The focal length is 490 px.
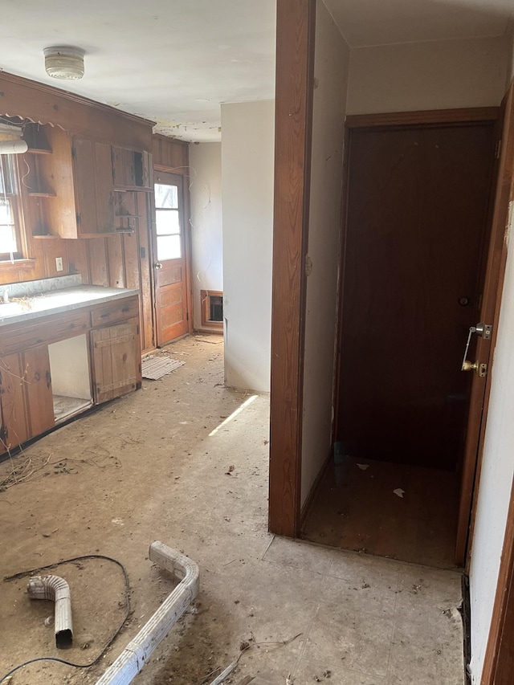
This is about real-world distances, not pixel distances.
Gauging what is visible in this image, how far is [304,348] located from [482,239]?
1221 millimetres

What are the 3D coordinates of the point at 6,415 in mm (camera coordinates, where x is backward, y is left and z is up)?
(-3061, 1568, -458)

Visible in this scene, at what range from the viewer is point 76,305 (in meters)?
3.47

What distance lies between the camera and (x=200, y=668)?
1633 mm

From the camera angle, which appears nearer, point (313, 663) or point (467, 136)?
point (313, 663)

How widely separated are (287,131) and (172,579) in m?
1.91

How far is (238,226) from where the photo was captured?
13.5 feet

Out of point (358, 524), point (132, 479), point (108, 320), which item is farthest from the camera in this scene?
point (108, 320)

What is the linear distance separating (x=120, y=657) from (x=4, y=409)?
1998 millimetres

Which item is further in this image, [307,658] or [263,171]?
[263,171]

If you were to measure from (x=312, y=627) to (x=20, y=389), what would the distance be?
2.31m

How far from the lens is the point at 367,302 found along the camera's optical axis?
115 inches

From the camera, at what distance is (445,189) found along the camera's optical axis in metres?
2.67

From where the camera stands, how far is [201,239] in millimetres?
6168

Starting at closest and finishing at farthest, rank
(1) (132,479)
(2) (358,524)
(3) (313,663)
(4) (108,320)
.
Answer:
(3) (313,663) < (2) (358,524) < (1) (132,479) < (4) (108,320)

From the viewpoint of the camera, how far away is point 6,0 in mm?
2113

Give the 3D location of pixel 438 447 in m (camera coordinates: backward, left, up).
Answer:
(-2.99, -1.11, -0.64)

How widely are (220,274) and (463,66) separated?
407cm

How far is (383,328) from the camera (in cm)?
294

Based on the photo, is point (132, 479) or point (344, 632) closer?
point (344, 632)

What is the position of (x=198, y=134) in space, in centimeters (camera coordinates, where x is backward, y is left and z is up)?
(-539, 64, 230)

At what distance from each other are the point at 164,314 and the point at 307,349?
3768mm

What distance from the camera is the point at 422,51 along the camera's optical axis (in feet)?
8.18
